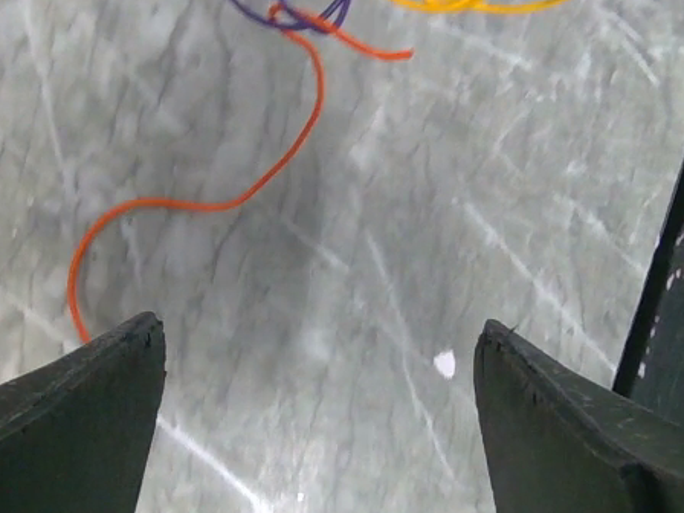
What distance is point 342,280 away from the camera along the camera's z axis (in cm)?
22.8

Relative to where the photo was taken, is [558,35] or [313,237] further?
[558,35]

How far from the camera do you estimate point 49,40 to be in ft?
0.66

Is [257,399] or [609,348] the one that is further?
[609,348]

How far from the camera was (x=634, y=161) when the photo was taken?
0.870 feet

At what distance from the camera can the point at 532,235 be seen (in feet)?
0.82

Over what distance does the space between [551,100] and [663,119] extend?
0.05 m

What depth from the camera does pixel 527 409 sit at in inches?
4.09

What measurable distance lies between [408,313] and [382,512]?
7.0 cm

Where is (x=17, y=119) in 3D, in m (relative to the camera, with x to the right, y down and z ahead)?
(-0.098, -0.041, 0.198)

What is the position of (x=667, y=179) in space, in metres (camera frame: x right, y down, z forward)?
(0.134, -0.032, 0.270)

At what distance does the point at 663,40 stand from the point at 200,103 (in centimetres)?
19.2

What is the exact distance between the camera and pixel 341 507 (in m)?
0.23

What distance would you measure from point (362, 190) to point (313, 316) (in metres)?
0.05

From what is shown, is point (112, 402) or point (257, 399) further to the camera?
point (257, 399)

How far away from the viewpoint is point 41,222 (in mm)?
200

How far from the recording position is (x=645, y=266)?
26.6cm

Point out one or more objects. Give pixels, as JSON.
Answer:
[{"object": "orange wire", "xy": [159, 203]}]
